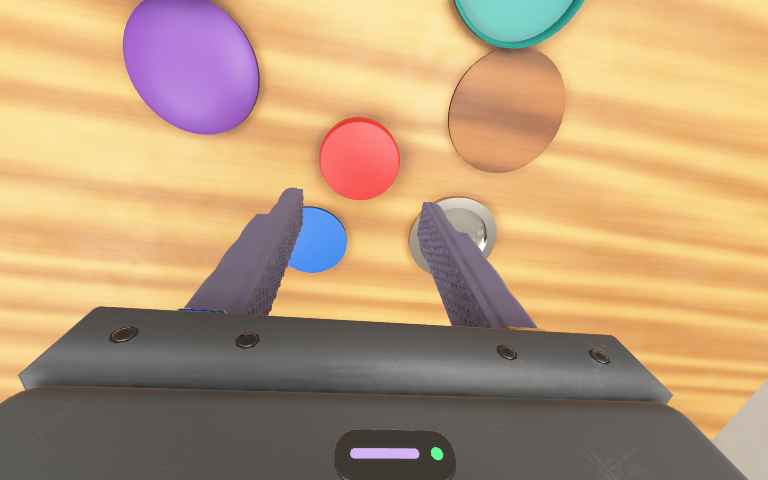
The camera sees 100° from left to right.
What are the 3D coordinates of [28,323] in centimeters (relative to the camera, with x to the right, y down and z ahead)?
(-36.6, 8.6, 33.4)

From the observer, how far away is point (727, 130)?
0.300 m

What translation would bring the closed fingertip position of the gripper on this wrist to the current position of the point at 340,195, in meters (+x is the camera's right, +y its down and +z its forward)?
(-0.026, -0.024, 0.092)

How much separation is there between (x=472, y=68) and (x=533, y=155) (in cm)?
9.4

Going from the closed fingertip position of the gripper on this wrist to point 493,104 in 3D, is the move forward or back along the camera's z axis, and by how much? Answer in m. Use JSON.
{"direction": "forward", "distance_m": 0.062}

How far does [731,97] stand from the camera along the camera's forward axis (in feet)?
0.940

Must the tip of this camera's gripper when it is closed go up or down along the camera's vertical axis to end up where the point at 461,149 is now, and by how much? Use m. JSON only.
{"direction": "up", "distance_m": 0.062}

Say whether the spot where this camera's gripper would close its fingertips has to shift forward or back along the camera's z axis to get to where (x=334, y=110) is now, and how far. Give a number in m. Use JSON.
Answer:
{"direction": "forward", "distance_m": 0.059}

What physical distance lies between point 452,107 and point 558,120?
0.094 meters

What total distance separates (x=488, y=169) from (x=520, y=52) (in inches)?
3.65

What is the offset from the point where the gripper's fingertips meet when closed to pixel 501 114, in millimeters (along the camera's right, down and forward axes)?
(113, -88, 66)

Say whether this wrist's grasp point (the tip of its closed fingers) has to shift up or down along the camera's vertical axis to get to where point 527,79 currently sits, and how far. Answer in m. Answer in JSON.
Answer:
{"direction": "up", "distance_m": 0.113}

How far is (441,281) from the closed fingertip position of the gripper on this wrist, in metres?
0.077

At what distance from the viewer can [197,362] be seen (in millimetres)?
62

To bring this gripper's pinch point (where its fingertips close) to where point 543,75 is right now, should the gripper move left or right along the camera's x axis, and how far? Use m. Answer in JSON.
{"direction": "right", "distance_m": 0.143}

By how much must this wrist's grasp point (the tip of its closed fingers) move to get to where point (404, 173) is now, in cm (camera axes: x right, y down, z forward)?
(3.2, -4.3, 8.7)

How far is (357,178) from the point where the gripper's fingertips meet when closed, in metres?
0.073

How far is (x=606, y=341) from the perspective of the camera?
0.085m

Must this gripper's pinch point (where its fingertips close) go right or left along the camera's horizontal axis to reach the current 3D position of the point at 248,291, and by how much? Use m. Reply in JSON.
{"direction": "left", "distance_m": 0.029}

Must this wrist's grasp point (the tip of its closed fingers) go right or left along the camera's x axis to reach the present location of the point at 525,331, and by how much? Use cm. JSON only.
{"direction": "right", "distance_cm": 5.0}
